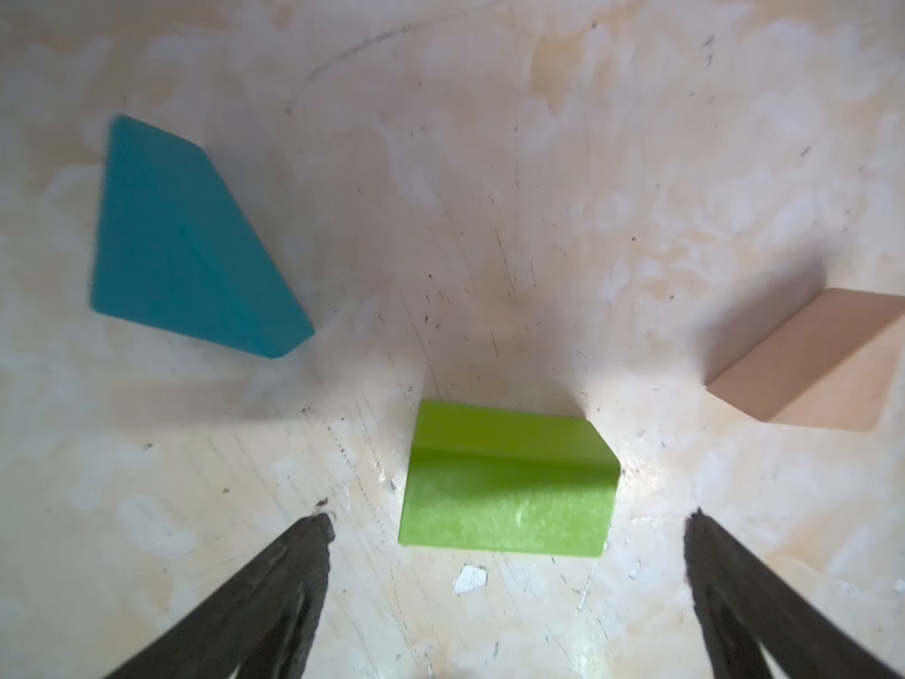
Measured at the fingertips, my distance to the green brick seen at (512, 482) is 1.6 cm.
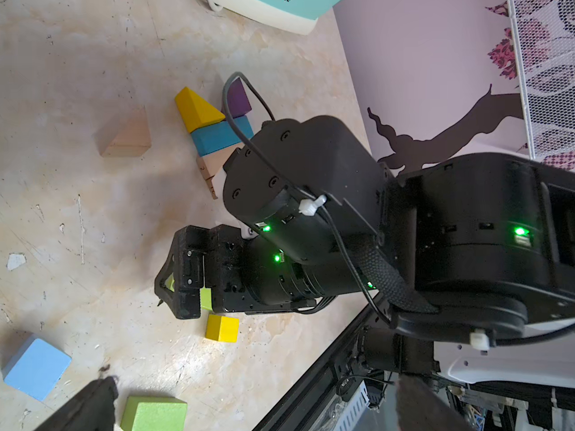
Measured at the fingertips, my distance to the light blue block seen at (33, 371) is 19.3 cm.
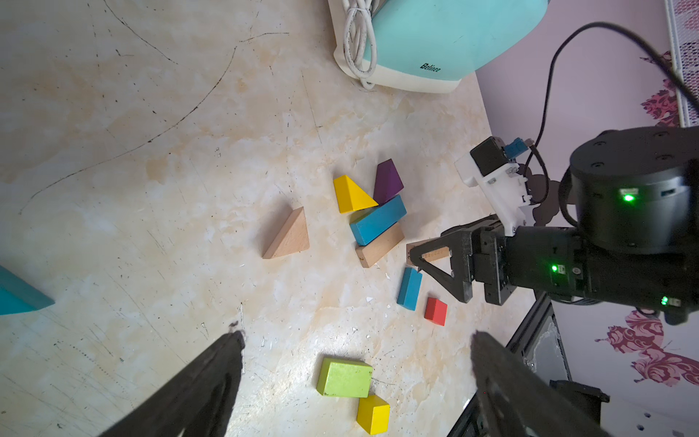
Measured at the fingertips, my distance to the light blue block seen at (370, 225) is 21.9 cm.
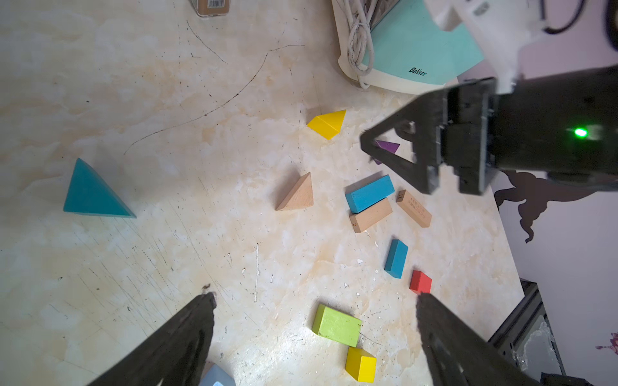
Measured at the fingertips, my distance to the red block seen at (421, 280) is 32.6 cm.
